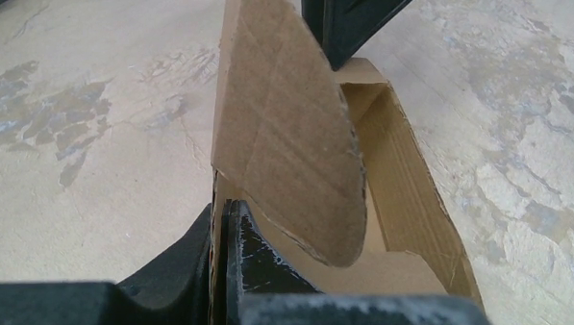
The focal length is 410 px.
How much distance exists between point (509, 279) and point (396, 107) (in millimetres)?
120

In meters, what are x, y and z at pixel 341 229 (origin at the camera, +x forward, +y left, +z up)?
(0.093, -0.012, -0.014)

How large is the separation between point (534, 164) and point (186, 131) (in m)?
0.26

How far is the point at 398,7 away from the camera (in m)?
0.26

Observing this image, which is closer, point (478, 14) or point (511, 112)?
point (511, 112)

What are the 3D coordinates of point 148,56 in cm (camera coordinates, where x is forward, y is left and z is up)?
(38.5, 13.4, 10.3)

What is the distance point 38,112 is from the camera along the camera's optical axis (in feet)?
1.10

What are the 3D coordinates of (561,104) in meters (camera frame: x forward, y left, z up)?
(0.352, -0.223, 0.048)

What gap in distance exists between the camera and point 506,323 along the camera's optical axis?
0.24m

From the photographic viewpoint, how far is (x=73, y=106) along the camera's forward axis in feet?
1.11

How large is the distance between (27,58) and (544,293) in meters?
0.46

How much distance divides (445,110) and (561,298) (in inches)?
6.10

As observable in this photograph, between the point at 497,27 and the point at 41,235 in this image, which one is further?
the point at 497,27

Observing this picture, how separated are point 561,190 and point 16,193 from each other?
381mm

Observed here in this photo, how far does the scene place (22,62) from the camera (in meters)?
0.38

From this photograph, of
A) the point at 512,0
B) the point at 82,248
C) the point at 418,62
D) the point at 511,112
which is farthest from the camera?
the point at 512,0

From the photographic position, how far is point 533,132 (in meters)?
0.33

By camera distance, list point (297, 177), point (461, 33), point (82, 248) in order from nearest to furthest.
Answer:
point (297, 177), point (82, 248), point (461, 33)

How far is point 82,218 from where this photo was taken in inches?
10.69

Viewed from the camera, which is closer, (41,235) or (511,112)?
(41,235)

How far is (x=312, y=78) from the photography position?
80 millimetres

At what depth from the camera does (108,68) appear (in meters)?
0.37
